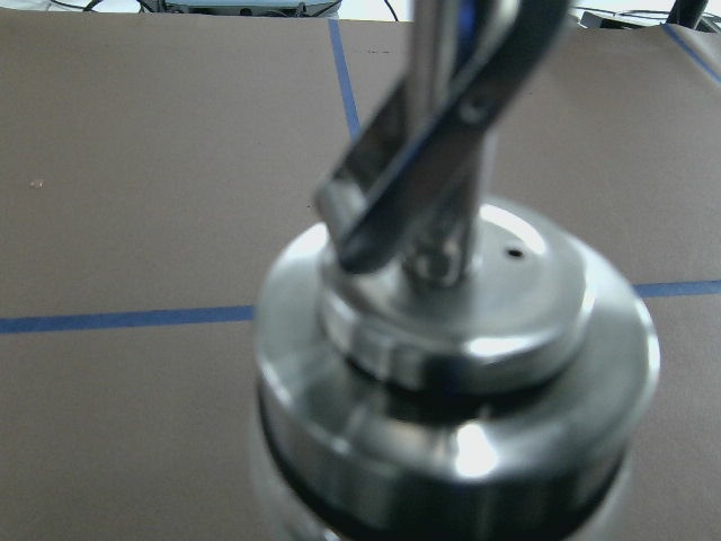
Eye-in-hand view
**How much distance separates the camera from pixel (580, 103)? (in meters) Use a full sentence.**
Pixel (580, 103) is at a depth of 0.484 meters.

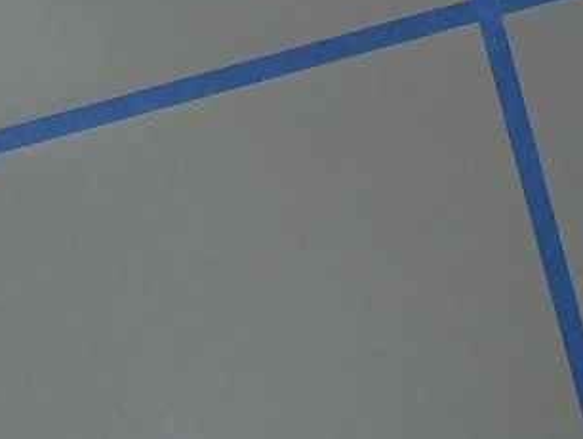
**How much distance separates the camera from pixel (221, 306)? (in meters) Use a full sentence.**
Pixel (221, 306) is at a depth of 0.398 meters.

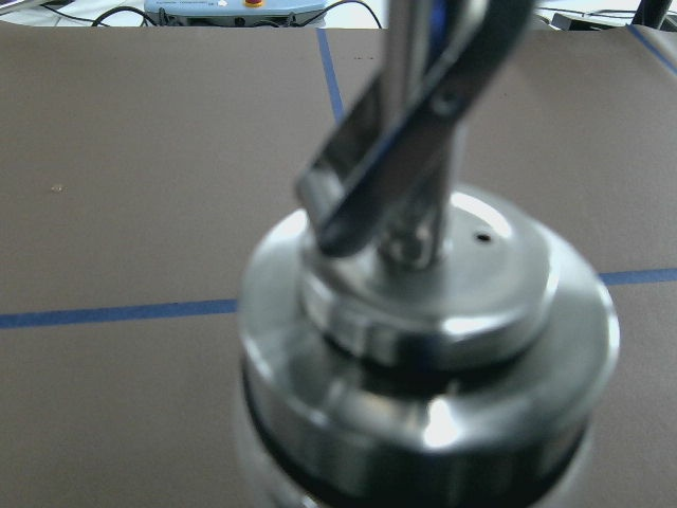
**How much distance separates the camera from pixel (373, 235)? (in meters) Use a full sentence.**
Pixel (373, 235) is at a depth of 0.127 meters.

